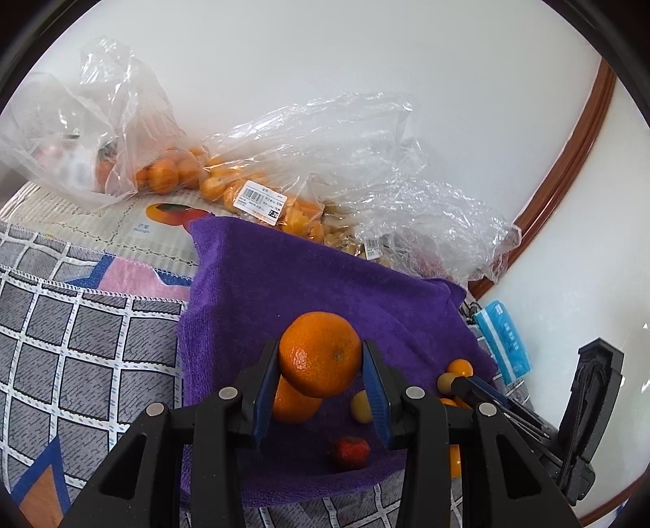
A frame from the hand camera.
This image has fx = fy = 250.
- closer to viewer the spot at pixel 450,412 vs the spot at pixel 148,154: the spot at pixel 450,412
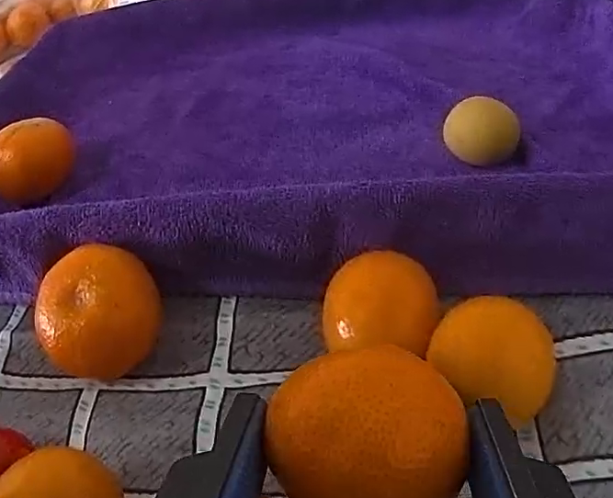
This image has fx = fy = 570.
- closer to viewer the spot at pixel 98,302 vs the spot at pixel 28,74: the spot at pixel 98,302
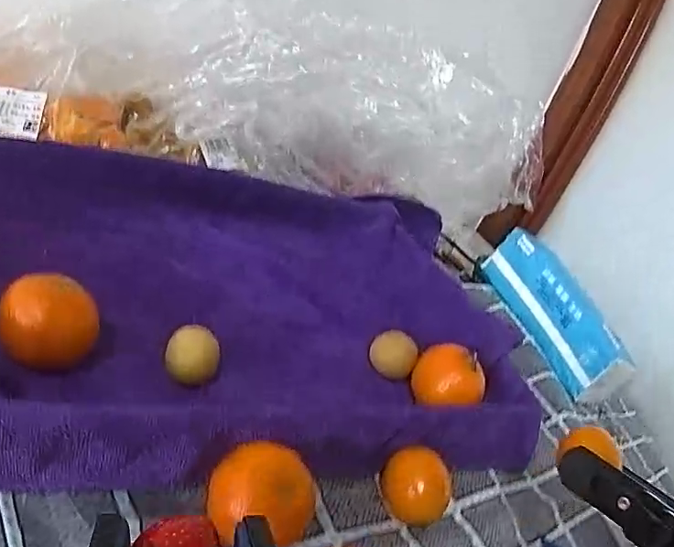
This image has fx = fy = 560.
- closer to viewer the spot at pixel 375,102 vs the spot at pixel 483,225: the spot at pixel 375,102
